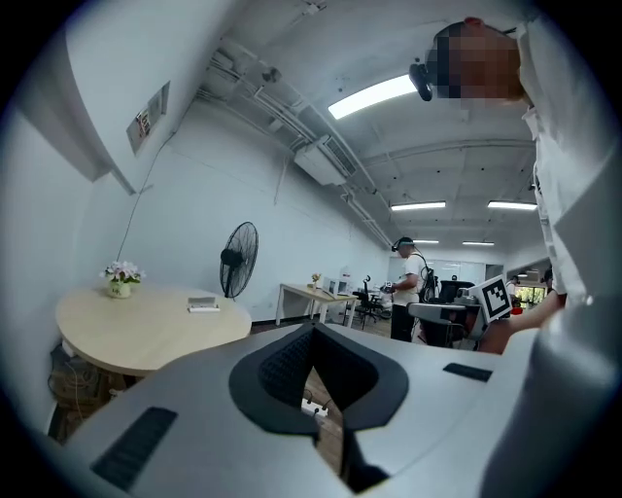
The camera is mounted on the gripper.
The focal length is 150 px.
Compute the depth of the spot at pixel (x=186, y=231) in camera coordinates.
Around 1.5 metres
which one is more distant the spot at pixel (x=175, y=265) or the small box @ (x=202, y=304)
The spot at pixel (x=175, y=265)
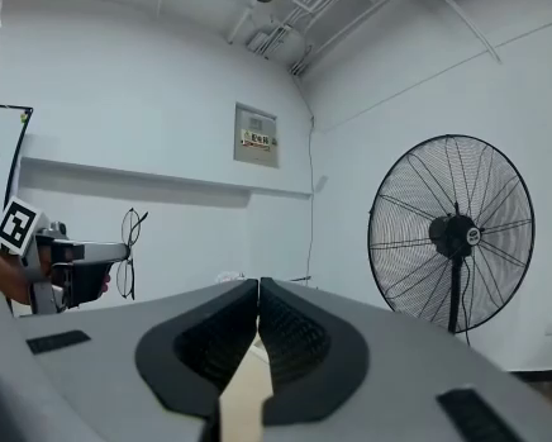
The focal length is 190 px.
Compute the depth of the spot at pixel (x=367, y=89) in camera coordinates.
Around 1.5 metres
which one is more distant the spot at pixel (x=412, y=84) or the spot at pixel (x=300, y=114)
The spot at pixel (x=300, y=114)
